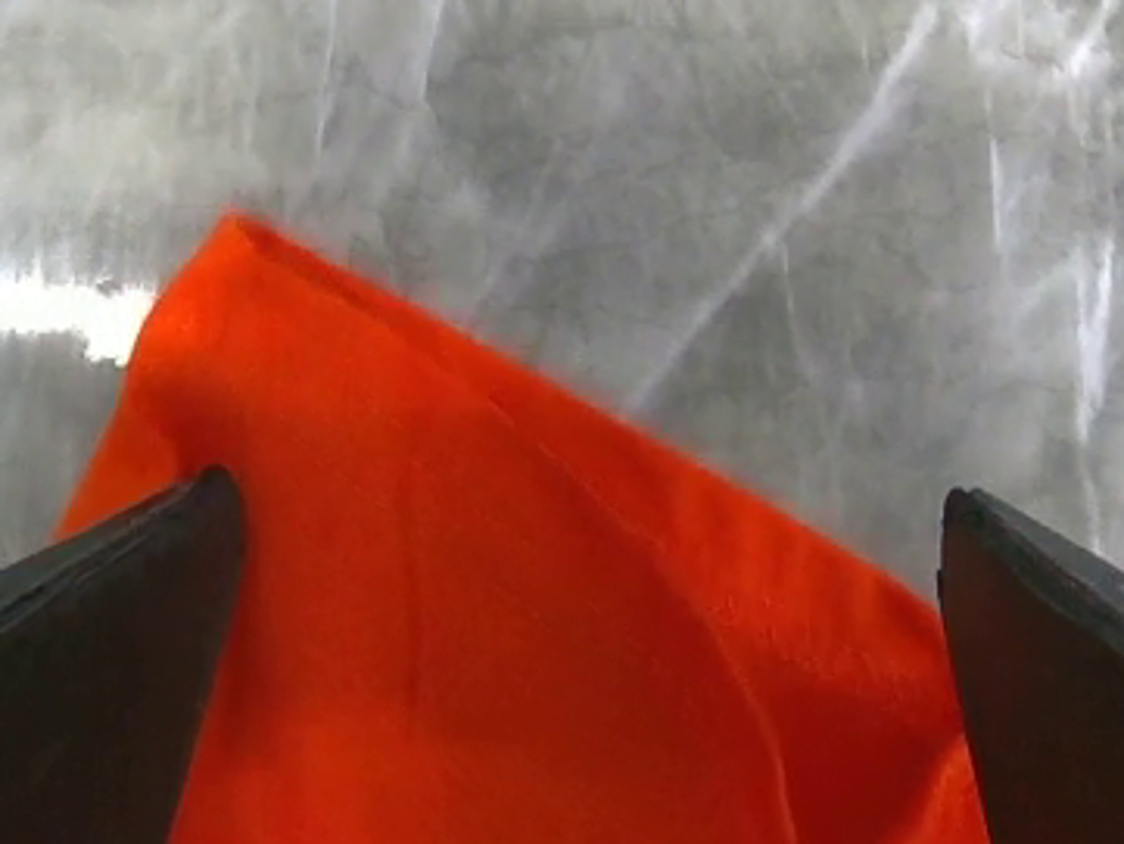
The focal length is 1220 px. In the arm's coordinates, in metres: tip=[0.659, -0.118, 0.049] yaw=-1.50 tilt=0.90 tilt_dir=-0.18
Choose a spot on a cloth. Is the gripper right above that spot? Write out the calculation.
Cloth: at (580, 801)
Going straight down, the gripper lands at: (558, 496)
Offset right in the picture: about 0.004 m
Offset up in the picture: about -0.042 m
Picture right, in the arm's axes = (cos(yaw), sin(yaw)) = (cos(-1.50), sin(-1.50)) = (0.071, -0.997)
Picture up, in the arm's axes = (-sin(yaw), cos(yaw)) = (0.997, 0.071)
Move = offset right * picture right + offset up * picture up = 0.004 * (0.071, -0.997) + (-0.042) * (0.997, 0.071) = (-0.042, -0.007) m
Target = tip + move = (0.659, -0.118) + (-0.042, -0.007) = (0.617, -0.125) m
Length of the move = sqrt((-0.042)^2 + (-0.007)^2) = 0.043 m
Lined up (within 0.02 m)? 0.043 >= 0.02, so no
